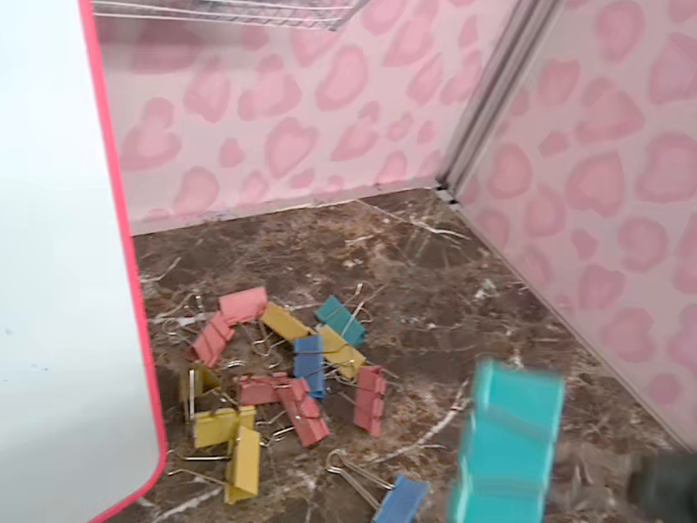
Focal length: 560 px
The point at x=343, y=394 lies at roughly 516 mm from the camera.
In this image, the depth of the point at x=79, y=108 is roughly 253 mm.
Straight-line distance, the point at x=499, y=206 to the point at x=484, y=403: 679 mm.
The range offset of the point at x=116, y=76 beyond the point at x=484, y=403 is 278 mm.
